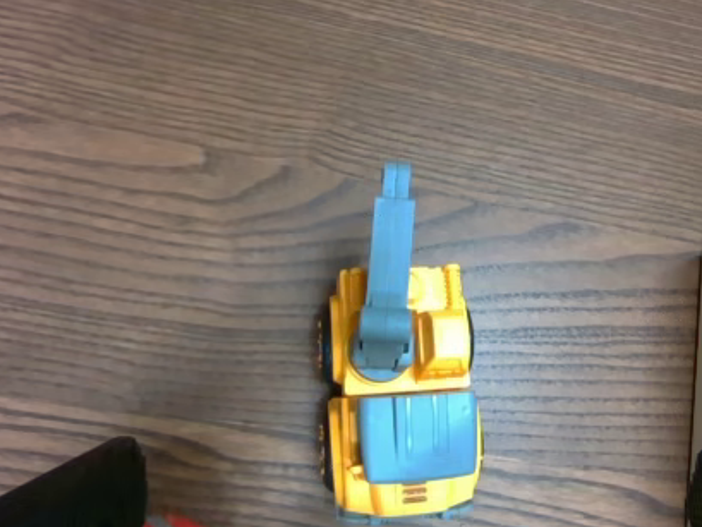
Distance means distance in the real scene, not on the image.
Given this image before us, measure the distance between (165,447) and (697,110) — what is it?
325 millimetres

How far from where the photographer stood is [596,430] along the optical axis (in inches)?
9.90

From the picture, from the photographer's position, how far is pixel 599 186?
282 millimetres

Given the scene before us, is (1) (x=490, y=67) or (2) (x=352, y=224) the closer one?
(2) (x=352, y=224)

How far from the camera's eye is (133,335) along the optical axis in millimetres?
252

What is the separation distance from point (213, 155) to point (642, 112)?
23.0 centimetres

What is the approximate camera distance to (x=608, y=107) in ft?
0.96

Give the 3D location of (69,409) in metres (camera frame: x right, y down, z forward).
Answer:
(-0.114, 0.060, 0.244)

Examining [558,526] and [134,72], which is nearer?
[558,526]

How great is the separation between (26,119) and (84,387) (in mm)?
126

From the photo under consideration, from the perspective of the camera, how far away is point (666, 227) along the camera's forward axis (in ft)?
0.91

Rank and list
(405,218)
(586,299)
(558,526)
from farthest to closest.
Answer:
(586,299), (558,526), (405,218)

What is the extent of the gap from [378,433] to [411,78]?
0.618ft

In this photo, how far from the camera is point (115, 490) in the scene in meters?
0.09

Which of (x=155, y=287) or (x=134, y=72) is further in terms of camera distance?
(x=134, y=72)

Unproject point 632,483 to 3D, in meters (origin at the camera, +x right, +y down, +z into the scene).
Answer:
(0.133, 0.104, 0.246)

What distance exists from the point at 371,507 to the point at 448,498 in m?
0.03

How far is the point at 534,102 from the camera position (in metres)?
0.29

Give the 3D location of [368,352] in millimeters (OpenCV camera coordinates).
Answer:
(6, 30, 186)

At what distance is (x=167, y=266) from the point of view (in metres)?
0.26

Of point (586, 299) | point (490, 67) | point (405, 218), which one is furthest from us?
point (490, 67)

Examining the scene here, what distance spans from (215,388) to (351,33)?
18.9 centimetres

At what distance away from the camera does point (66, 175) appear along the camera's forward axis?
0.27 metres
